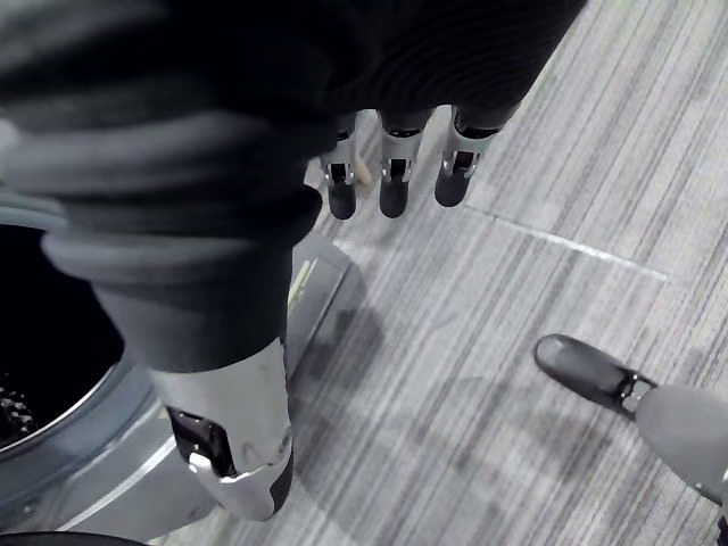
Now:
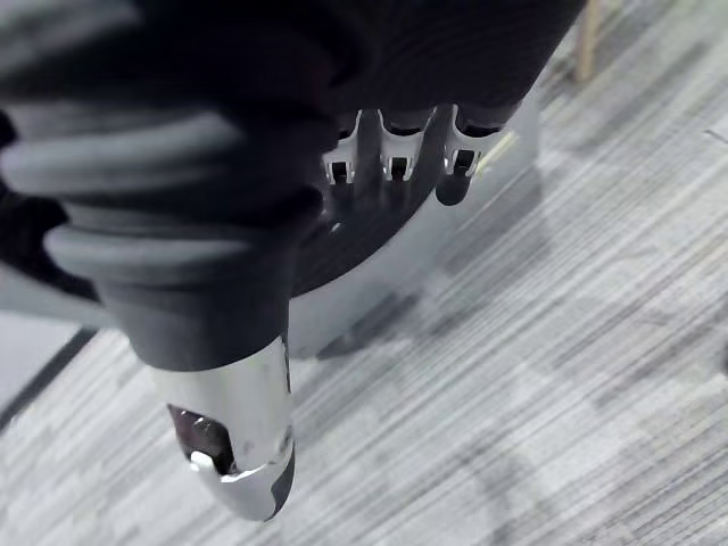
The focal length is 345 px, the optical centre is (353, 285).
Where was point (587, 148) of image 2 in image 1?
[386, 239]
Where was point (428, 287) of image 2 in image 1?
[301, 397]
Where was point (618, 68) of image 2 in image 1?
hidden
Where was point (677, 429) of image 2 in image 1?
[520, 468]
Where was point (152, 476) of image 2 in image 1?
out of view
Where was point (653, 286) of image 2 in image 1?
[465, 346]
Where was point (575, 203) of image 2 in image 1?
[390, 288]
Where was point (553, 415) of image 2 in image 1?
[429, 489]
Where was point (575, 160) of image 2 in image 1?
[380, 252]
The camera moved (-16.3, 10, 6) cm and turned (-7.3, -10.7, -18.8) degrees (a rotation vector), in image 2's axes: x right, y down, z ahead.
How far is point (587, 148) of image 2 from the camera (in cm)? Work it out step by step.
Same point in image 1: (386, 239)
Lens distortion: small
Without the rotation = (386, 239) rotated by (7.3, 10.7, 18.8) degrees = (475, 216)
Shift in x = 475 − 587 = -112 px
Pixels from centre = 475 − 353 = 122 px
Depth = (focal length × move right − pixels from centre × move ahead) ÷ shift = (345 × (-16.3) − 122 × 6) ÷ (-112) = (-5623.5 − 732) ÷ (-112) = -6355.5 ÷ (-112) = 56.7 cm
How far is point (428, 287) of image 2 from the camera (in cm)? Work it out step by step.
Same point in image 1: (301, 397)
Lens distortion: small
Without the rotation = (301, 397) rotated by (7.3, 10.7, 18.8) degrees = (341, 338)
Shift in x = 341 − 428 = -87 px
Pixels from centre = 341 − 353 = -12 px
Depth = (focal length × move right − pixels from centre × move ahead) ÷ shift = (345 × (-16.3) − (-12) × 6) ÷ (-87) = (-5623.5 − (-72)) ÷ (-87) = -5551.5 ÷ (-87) = 63.8 cm
